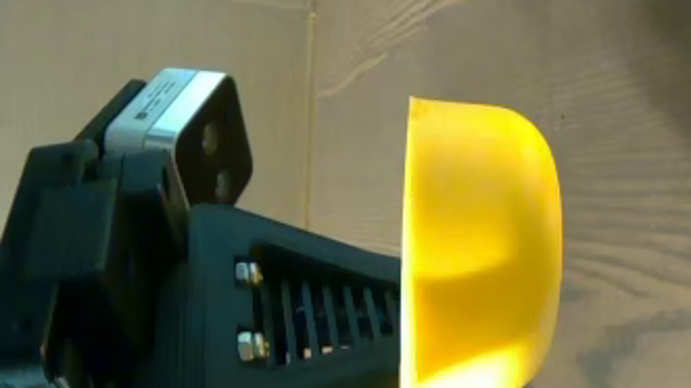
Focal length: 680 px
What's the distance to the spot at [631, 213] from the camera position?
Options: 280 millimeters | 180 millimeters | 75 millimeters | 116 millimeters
280 millimeters
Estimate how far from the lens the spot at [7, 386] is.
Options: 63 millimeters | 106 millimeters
106 millimeters
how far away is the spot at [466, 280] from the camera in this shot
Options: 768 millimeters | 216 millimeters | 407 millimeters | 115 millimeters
115 millimeters
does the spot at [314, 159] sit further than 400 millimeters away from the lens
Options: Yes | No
Yes
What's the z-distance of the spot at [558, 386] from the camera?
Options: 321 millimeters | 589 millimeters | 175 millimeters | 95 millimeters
321 millimeters
